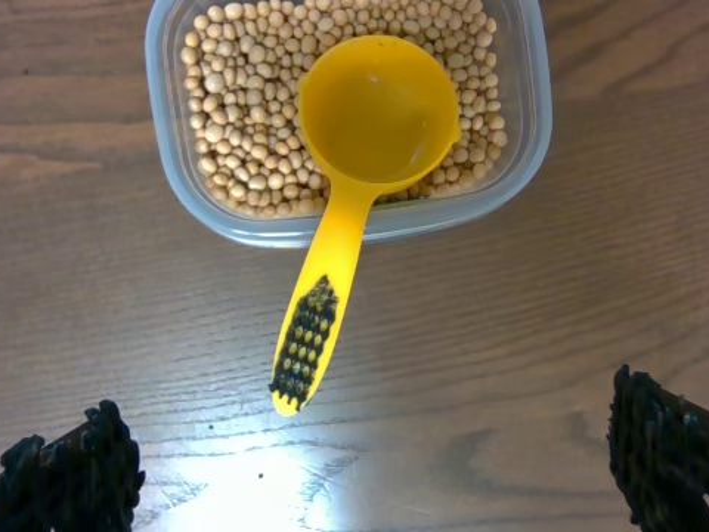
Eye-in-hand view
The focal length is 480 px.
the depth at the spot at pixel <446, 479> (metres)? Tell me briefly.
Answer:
Roughly 0.279 m.
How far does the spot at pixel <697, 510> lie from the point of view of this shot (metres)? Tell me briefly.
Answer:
0.079 m or so.
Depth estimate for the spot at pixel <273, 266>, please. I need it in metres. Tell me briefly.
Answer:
I'd say 0.264 m.
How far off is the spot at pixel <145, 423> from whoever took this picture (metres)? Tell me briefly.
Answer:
0.262 m.
